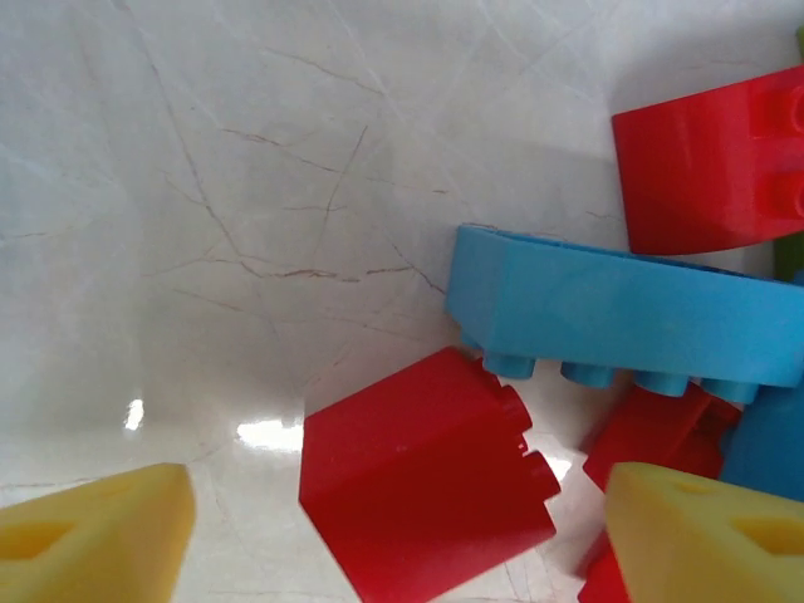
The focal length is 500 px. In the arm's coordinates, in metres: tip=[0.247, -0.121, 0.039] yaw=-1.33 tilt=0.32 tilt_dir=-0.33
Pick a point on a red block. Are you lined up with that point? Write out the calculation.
Red block: at (422, 490)
Going straight down, the gripper lands at: (399, 489)
Error right in the image ~ 0.003 m
Error up in the image ~ 0.004 m
Image right, in the arm's axes = (cos(yaw), sin(yaw)) = (cos(-1.33), sin(-1.33)) = (0.238, -0.971)
Image up, in the arm's axes = (-sin(yaw), cos(yaw)) = (0.971, 0.238)
Move = error right * image right + error up * image up = 0.003 * (0.238, -0.971) + 0.004 * (0.971, 0.238) = (0.005, -0.002) m
Target = tip + move = (0.247, -0.121) + (0.005, -0.002) = (0.252, -0.123) m
Distance to move = sqrt(0.005**2 + (-0.002)**2) = 0.005 m
Lined up (within 0.02 m)? 0.005 < 0.02, so yes
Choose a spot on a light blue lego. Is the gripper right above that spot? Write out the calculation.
Light blue lego: at (529, 298)
Going straight down, the gripper lands at: (399, 489)
Error right in the image ~ 0.021 m
Error up in the image ~ 0.038 m
Image right, in the arm's axes = (cos(yaw), sin(yaw)) = (cos(-1.33), sin(-1.33)) = (0.238, -0.971)
Image up, in the arm's axes = (-sin(yaw), cos(yaw)) = (0.971, 0.238)
Move = error right * image right + error up * image up = 0.021 * (0.238, -0.971) + 0.038 * (0.971, 0.238) = (0.042, -0.011) m
Target = tip + move = (0.247, -0.121) + (0.042, -0.011) = (0.289, -0.132) m
Distance to move = sqrt(0.042**2 + (-0.011)**2) = 0.043 m
Lined up (within 0.02 m)? 0.043 >= 0.02, so no
